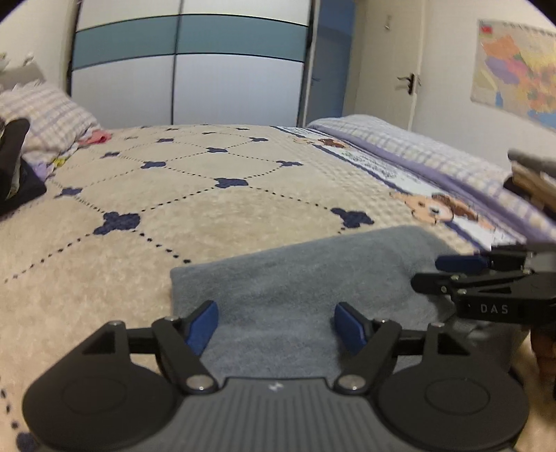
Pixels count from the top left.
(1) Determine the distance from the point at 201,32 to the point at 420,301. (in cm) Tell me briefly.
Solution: approx 179.9 centimetres
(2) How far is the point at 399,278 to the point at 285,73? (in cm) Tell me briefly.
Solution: Around 175.0 centimetres, point to point.
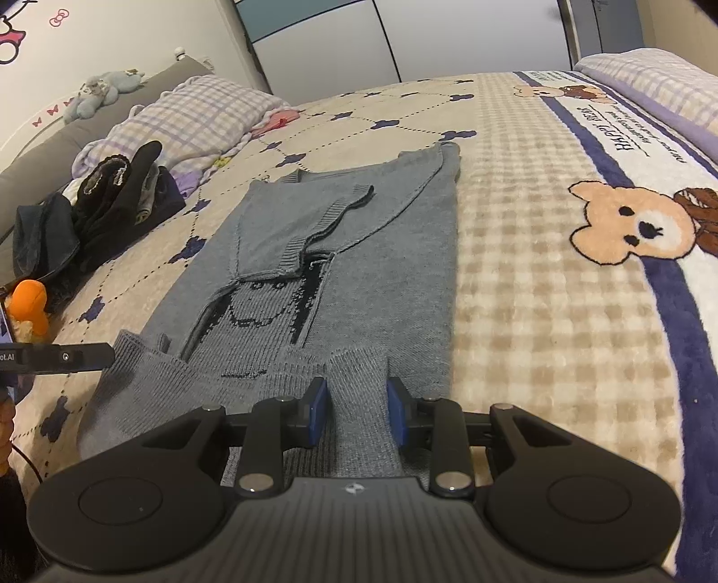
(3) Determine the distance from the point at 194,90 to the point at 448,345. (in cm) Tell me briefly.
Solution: approx 115.7 centimetres
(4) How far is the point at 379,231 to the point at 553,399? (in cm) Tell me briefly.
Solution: Around 18.5 centimetres, point to point.
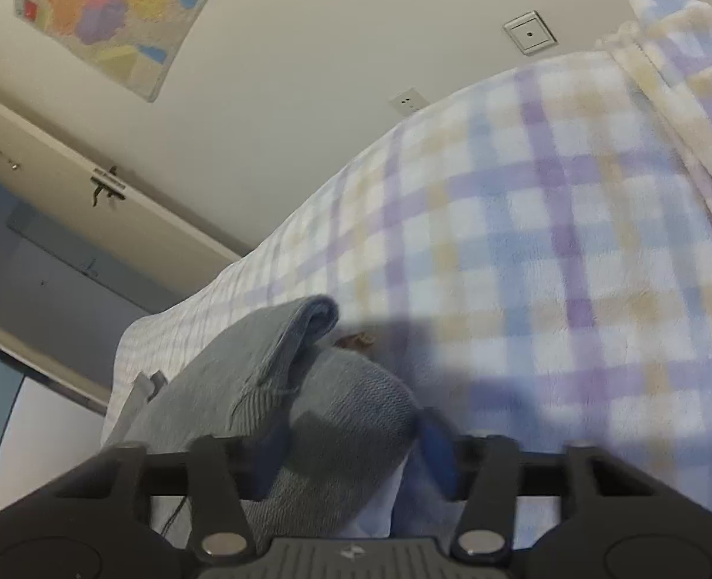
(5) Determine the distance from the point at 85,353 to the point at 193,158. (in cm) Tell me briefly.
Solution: approx 237.5 centimetres
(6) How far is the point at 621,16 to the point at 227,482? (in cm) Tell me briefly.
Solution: Around 96.7 centimetres, point to point.
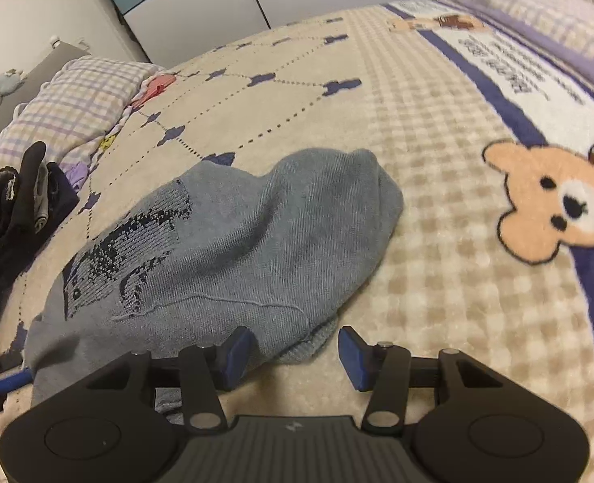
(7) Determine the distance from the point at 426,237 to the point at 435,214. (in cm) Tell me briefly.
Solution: approx 2.1 centimetres
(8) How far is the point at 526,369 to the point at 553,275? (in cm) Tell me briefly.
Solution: Around 6.4 centimetres, point to point.
